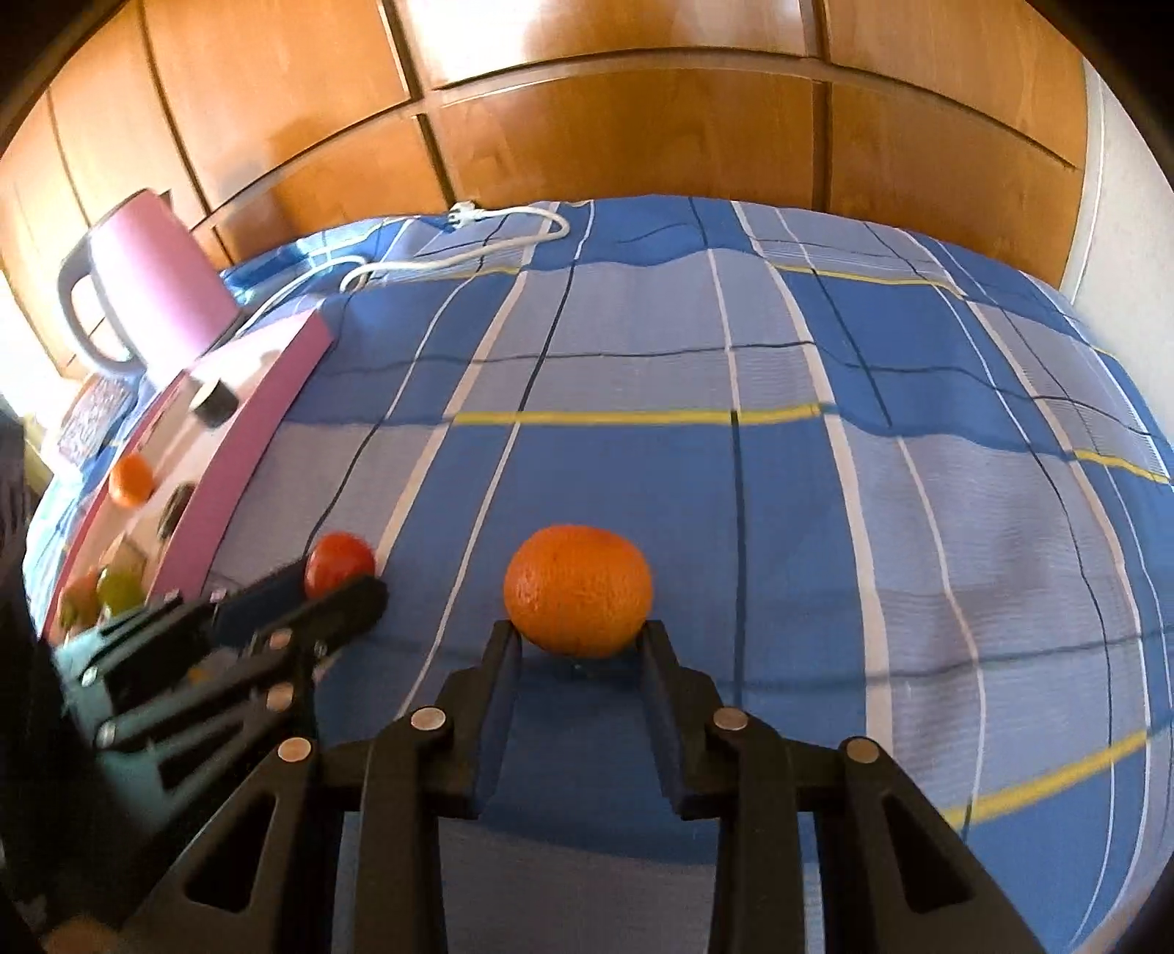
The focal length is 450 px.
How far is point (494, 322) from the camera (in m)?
0.246
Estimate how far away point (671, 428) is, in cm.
17.2
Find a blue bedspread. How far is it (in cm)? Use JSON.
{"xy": [882, 475], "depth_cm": 14.1}
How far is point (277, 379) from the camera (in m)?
0.221
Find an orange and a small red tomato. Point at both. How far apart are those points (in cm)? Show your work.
Orange: at (577, 591), depth ~ 10.0 cm
Small red tomato: at (340, 558), depth ~ 13.8 cm
Gap across the image ~ 8.1 cm
Depth gap = 13.8 - 10.0 = 3.8 cm
Straight-line distance = sqrt(gap across the image**2 + depth gap**2) = sqrt(8.1**2 + 3.8**2) = 8.9 cm
